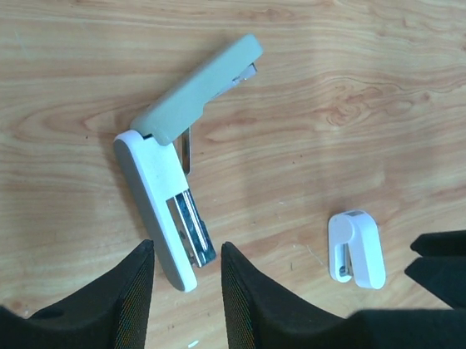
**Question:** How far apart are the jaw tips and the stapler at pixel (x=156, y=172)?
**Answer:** about 6.8 cm

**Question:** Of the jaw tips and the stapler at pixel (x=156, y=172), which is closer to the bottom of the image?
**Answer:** the jaw tips

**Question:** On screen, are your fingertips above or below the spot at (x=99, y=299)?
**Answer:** above

